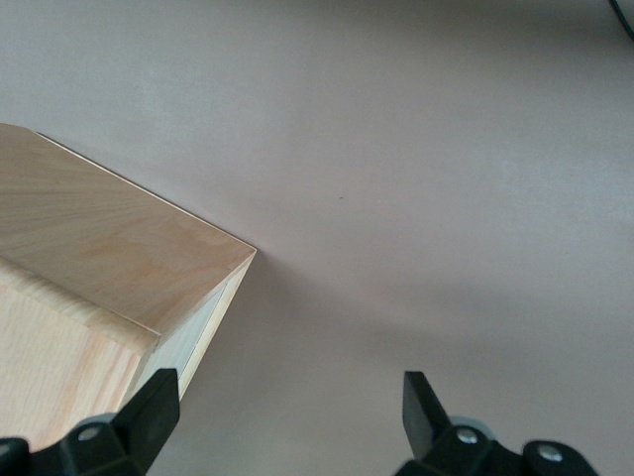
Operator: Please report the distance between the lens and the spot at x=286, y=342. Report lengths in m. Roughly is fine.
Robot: Somewhere near 0.56 meters.
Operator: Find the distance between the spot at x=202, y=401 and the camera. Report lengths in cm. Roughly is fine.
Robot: That's 60 centimeters.
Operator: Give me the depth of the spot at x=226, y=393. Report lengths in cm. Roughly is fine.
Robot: Looks like 58 centimeters.
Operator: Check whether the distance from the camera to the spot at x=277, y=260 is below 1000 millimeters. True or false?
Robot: true
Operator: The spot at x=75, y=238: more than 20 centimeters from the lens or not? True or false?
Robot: true
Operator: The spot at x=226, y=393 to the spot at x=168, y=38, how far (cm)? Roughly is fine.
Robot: Close to 49 centimeters.
